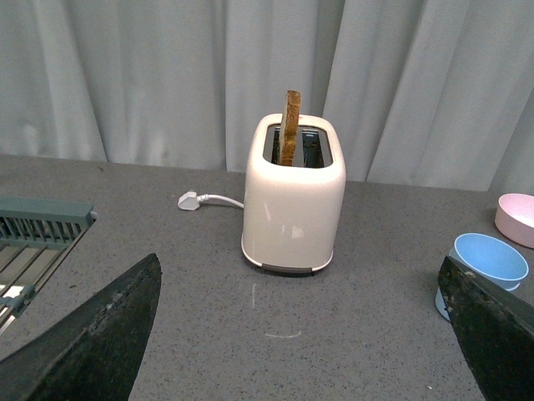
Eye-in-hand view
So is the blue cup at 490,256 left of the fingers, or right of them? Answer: That's right.
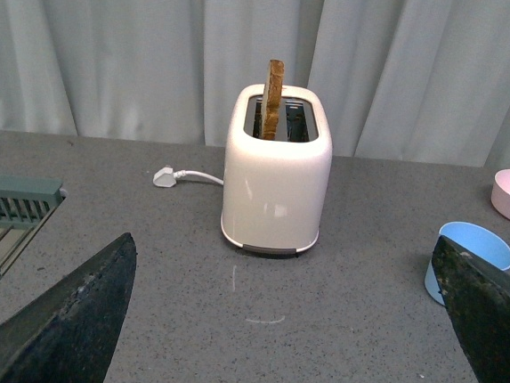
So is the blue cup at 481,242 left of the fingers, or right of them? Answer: That's right.
